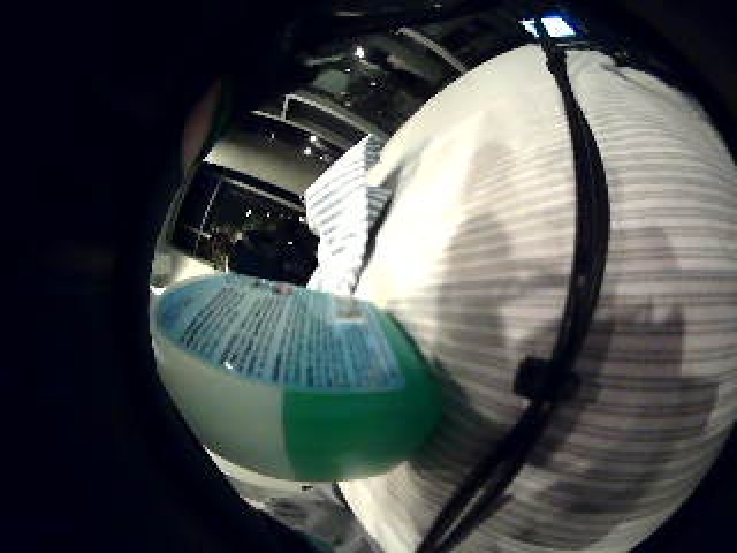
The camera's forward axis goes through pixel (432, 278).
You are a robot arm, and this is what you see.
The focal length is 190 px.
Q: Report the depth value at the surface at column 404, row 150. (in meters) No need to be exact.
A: It's 0.26 m away.
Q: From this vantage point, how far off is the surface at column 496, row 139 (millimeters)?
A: It's 86 mm away.
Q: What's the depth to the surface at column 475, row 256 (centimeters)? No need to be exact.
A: Depth: 7 cm.
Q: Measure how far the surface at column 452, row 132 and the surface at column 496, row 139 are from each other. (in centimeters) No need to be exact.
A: Straight line: 8 cm.
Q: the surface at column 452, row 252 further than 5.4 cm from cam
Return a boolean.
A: true
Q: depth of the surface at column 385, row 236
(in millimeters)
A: Maybe 155 mm.
